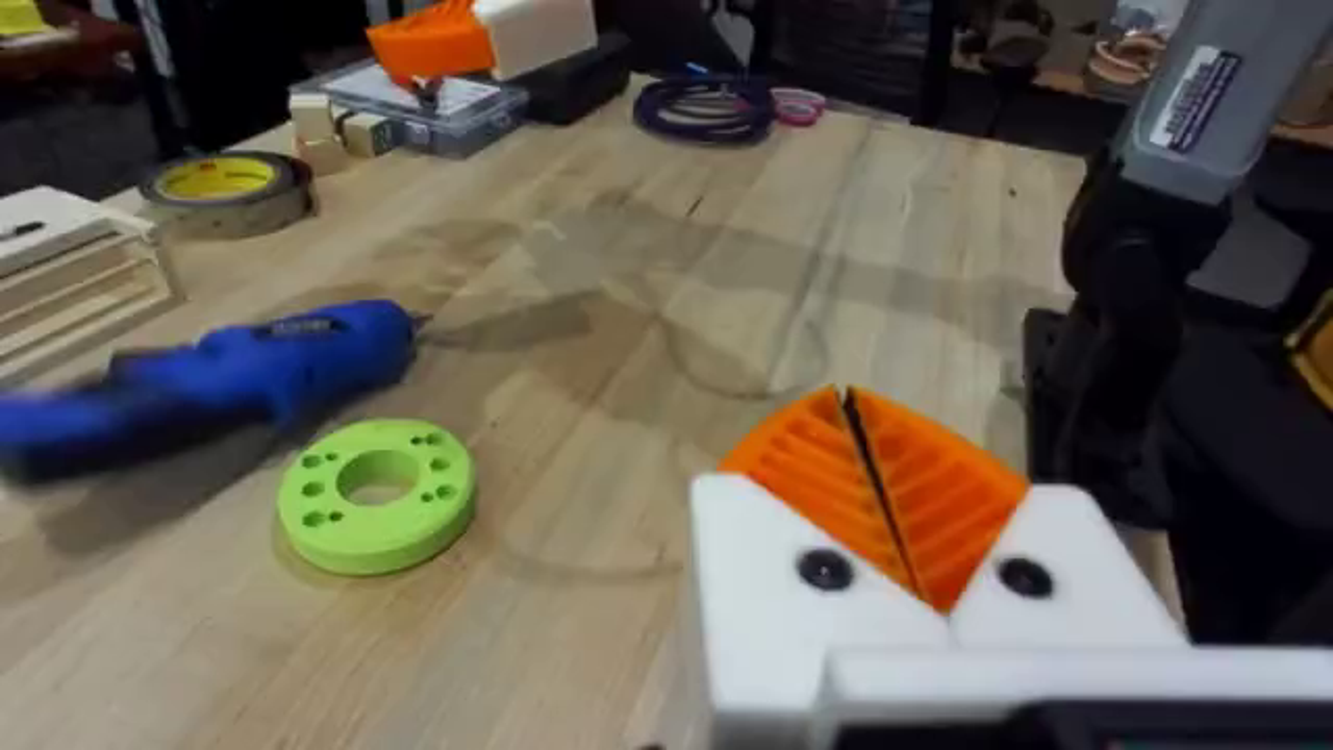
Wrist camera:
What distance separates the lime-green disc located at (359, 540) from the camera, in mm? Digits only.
330

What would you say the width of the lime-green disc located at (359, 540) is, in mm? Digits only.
85

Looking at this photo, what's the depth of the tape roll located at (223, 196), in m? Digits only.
0.550

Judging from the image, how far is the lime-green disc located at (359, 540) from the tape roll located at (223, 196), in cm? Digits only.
35.2

